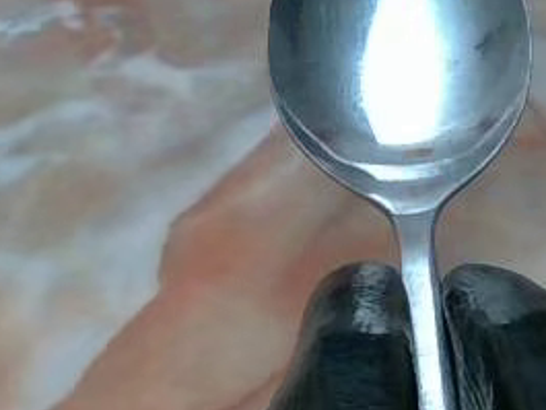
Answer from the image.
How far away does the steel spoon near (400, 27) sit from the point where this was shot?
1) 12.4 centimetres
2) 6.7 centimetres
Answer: 1
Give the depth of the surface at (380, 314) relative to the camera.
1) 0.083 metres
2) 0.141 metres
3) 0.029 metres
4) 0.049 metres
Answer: 1
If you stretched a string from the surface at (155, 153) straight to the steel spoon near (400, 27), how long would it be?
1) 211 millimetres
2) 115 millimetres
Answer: 2
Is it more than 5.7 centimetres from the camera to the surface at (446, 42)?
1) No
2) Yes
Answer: 2
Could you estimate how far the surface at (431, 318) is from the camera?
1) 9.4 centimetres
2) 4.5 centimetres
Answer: 1
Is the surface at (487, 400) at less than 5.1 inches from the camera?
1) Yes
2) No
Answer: 1
